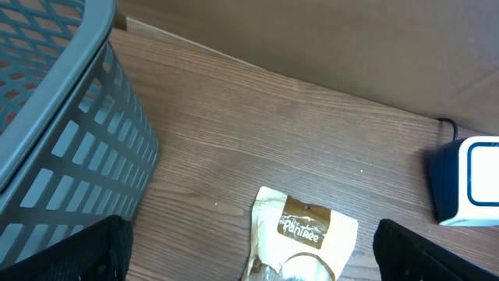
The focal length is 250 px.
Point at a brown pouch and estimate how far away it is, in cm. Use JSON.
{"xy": [304, 234], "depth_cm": 35.7}
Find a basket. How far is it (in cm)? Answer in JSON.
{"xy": [79, 140], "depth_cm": 18.6}
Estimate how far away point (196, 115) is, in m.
0.447
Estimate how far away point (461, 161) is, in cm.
33.7
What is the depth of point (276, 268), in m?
0.335
